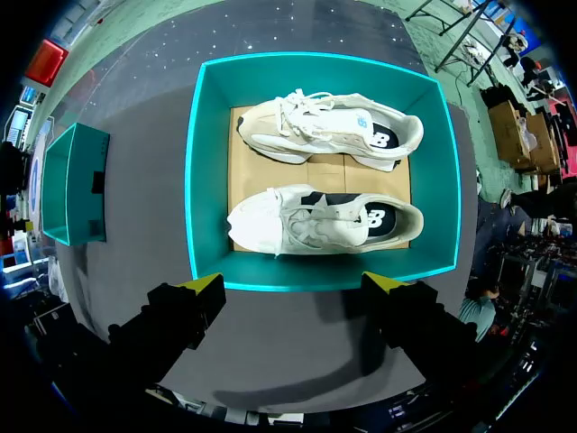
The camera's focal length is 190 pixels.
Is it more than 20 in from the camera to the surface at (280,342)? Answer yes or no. No.
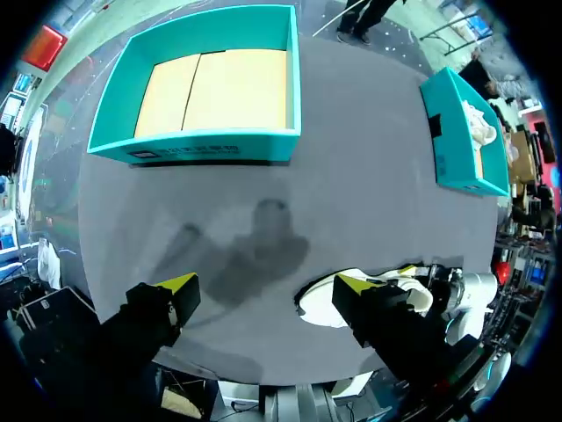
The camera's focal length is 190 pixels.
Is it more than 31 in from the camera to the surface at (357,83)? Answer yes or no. No.
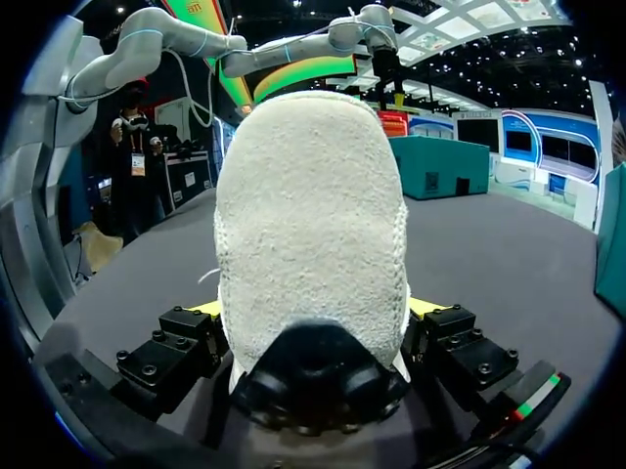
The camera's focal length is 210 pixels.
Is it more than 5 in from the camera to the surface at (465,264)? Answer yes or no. Yes.
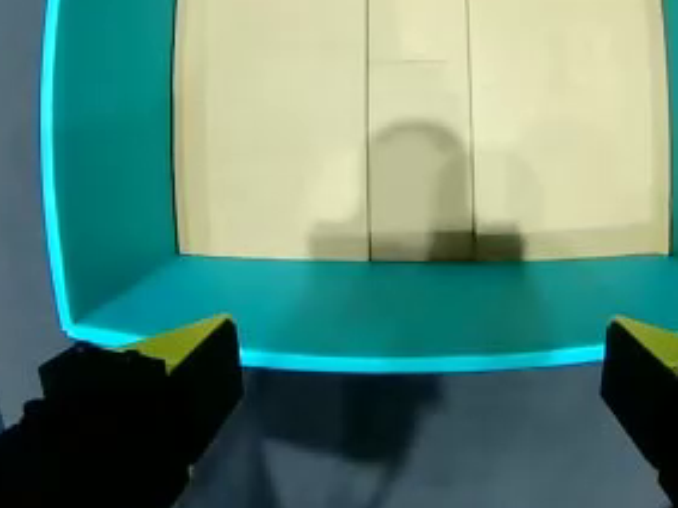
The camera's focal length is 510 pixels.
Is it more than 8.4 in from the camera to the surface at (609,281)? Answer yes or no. Yes.
